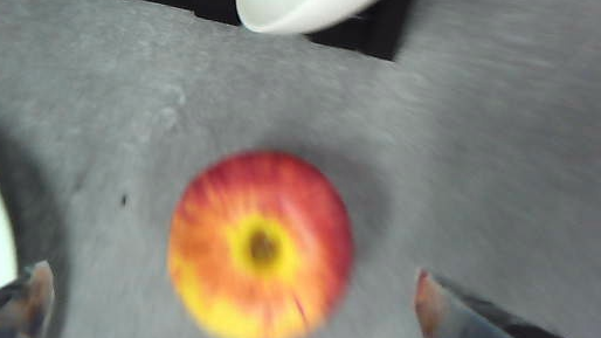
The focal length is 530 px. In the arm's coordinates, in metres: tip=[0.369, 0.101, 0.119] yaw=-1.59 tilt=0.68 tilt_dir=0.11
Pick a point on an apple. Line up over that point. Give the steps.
Apple: pixel (261, 249)
Where the gripper would land: (247, 297)
Error right in the image ≈ 0.005 m
Error up in the image ≈ 0.016 m
Image right, in the arm's axes = (cos(yaw), sin(yaw)) = (cos(-1.59), sin(-1.59)) = (-0.019, -1.000)
Image up, in the arm's axes = (-sin(yaw), cos(yaw)) = (1.000, -0.019)
Move = error right · image right + error up · image up = 0.005 · (-0.019, -1.000) + 0.016 · (1.000, -0.019) = (0.016, -0.005) m
Target = tip + move = (0.369, 0.101) + (0.016, -0.005) = (0.385, 0.096) m
Distance to move = √(0.016² + (-0.005)²) = 0.017 m
Lined up to begin with (within 0.02 m)? 0.017 < 0.02, so yes
